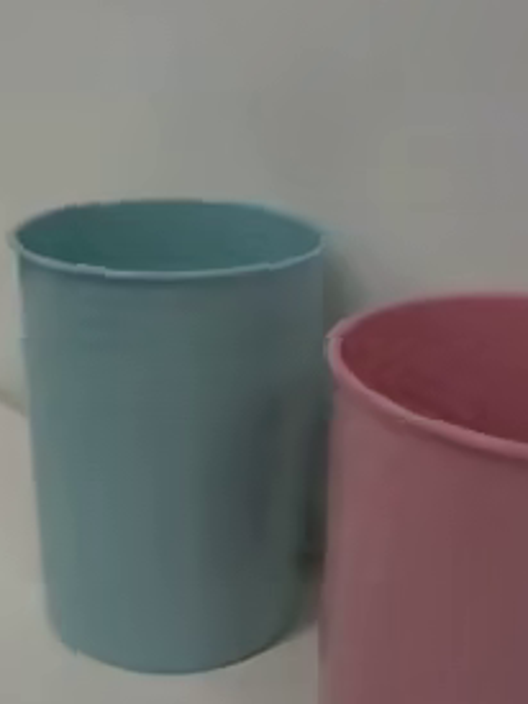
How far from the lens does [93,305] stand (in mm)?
456

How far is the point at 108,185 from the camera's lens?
69.5cm

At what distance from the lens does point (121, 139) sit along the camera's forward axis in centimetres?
67.6

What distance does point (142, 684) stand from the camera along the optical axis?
1.680 feet

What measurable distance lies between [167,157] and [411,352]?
0.944 ft

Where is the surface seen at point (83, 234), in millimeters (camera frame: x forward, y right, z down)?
(569, -102, -66)

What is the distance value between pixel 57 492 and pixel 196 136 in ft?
0.803

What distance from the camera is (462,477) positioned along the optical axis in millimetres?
299

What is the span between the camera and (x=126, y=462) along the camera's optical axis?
0.483m

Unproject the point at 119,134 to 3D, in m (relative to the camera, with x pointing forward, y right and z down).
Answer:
(0.676, -0.097, -0.144)

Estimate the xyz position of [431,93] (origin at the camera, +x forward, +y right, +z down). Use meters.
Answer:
(0.515, 0.082, -0.127)

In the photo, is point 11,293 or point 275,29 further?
point 11,293

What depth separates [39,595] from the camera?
58.1 centimetres

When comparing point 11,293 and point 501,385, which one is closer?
point 501,385

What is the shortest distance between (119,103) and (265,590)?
33.4 cm

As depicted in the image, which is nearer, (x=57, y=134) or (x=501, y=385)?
(x=501, y=385)

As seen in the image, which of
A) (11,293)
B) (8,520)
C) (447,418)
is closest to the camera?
(447,418)

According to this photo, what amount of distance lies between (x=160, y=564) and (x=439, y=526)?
22.4cm

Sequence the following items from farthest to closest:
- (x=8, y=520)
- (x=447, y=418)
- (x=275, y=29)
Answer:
(x=8, y=520)
(x=275, y=29)
(x=447, y=418)

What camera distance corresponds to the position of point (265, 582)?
1.747 ft

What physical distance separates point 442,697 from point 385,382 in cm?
13.2

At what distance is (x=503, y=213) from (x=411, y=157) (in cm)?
5.9

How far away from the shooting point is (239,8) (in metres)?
0.585
